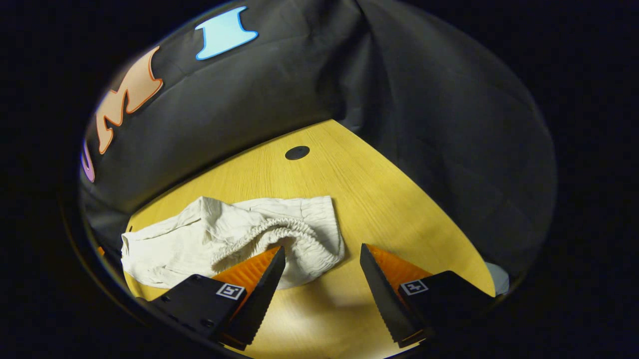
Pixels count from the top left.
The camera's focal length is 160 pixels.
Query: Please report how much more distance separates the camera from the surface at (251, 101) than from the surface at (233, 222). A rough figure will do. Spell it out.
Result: one hundred three millimetres
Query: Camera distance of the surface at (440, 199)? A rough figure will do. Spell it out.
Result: four hundred eighty-one millimetres
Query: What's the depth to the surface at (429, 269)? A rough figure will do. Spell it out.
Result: one hundred seventeen millimetres
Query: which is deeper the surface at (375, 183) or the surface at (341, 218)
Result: the surface at (375, 183)
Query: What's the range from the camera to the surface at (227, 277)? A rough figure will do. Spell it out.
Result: seventy-five millimetres
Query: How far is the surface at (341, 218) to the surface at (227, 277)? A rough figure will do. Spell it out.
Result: one hundred fifty-two millimetres
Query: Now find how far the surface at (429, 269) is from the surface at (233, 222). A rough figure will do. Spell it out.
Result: two hundred fifty-five millimetres
